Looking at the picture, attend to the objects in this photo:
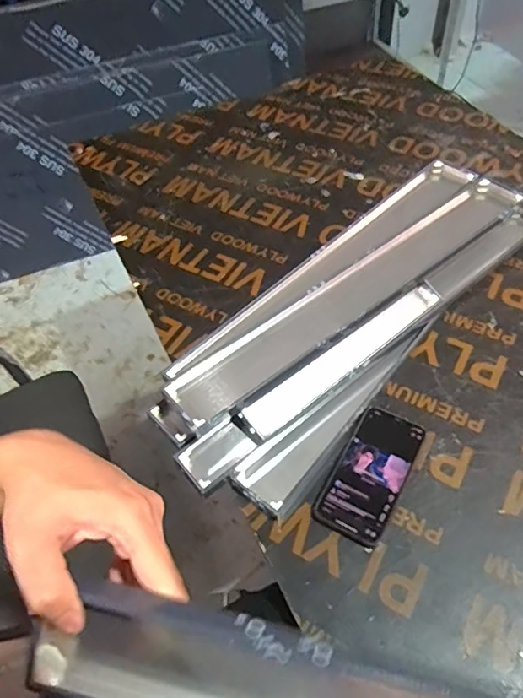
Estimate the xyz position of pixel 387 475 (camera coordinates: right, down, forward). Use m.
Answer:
(0.141, 0.142, 0.577)

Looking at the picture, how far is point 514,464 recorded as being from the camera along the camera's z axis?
1.915 ft

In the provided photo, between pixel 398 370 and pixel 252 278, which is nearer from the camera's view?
pixel 398 370

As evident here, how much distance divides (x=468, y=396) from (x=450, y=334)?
97 millimetres

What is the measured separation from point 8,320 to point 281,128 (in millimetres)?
1183

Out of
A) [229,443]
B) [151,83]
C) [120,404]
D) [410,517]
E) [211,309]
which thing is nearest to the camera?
[410,517]

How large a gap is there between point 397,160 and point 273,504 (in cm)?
69.9

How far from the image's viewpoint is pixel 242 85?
1842 millimetres

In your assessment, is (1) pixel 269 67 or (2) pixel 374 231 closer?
(2) pixel 374 231

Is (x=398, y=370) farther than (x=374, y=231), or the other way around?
(x=374, y=231)

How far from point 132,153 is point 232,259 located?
37.2cm

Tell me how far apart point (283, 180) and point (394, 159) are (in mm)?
212

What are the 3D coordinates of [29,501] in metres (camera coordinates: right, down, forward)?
(-0.131, 0.086, 0.291)

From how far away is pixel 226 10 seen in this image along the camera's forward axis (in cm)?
168.3

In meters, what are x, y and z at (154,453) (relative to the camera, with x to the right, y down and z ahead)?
(-0.289, 0.283, 1.395)

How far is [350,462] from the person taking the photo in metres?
0.590

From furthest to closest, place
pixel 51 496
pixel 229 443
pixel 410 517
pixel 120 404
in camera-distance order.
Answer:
pixel 120 404 → pixel 229 443 → pixel 410 517 → pixel 51 496

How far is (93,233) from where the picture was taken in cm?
185.8

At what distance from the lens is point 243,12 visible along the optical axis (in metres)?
1.709

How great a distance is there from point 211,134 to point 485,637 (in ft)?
3.273

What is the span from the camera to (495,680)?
45.0 centimetres

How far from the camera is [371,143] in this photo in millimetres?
997

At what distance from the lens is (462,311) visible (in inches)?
28.41
